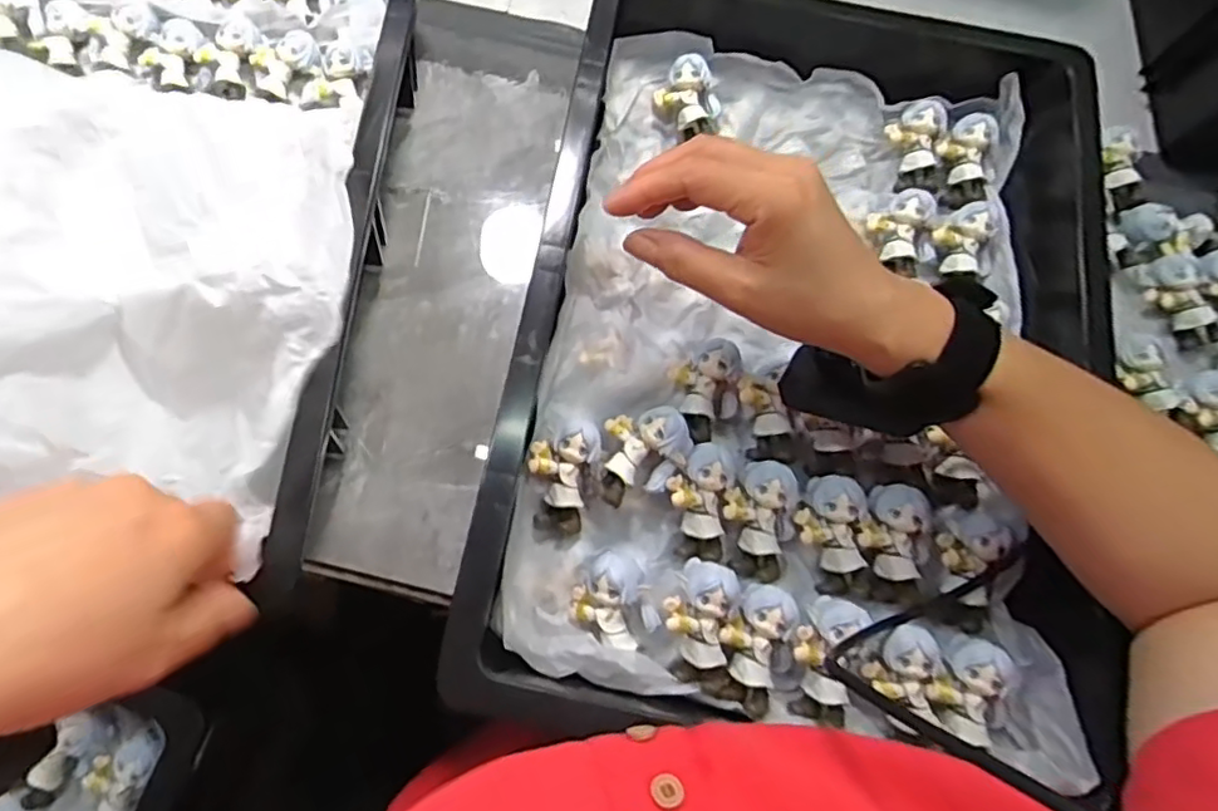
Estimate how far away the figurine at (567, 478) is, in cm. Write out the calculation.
Edges: (582, 421), (554, 534)
Real size ≈ 6.3 cm
Apparent size = √((582 - 554)² + (534 - 421)²) = 116 px
Focal length ≈ 720 px
Depth = focal length · real size / apparent size = 720 · 6.3 / 116 = 39.1 cm
